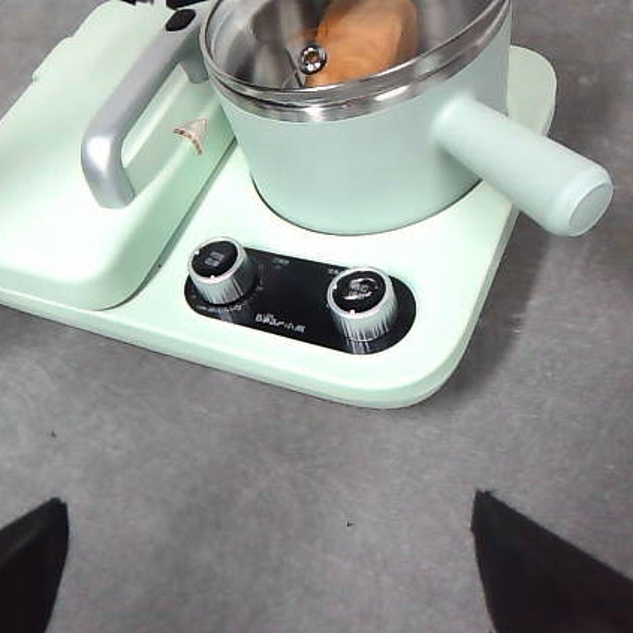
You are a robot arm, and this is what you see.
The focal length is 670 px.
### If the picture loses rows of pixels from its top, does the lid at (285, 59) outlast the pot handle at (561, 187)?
no

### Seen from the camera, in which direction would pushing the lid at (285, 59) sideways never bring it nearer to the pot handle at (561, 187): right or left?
left

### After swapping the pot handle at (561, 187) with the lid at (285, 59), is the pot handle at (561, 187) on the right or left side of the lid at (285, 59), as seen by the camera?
left

